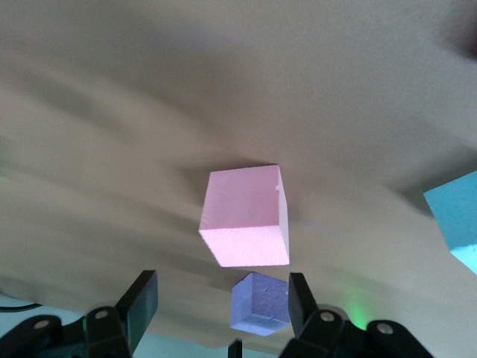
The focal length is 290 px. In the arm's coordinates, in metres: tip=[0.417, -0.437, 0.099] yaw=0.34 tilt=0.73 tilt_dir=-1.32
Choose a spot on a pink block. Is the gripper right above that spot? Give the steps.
Pink block: at (246, 227)
Spot straight below the gripper: (238, 160)
Offset right in the picture ≈ 0.011 m
Offset up in the picture ≈ -0.009 m
Picture right, in the arm's axes = (cos(yaw), sin(yaw)) = (cos(0.34), sin(0.34)) = (0.943, 0.333)
Picture up, in the arm's axes = (-sin(yaw), cos(yaw)) = (-0.333, 0.943)
Move = offset right × picture right + offset up × picture up = 0.011 × (0.943, 0.333) + (-0.009) × (-0.333, 0.943) = (0.013, -0.005) m
Goal = tip + move = (0.417, -0.437) + (0.013, -0.005) = (0.430, -0.442) m
Distance to move = √(0.013² + (-0.005)²) = 0.014 m
Lined up (within 0.02 m)? 0.014 < 0.02, so yes
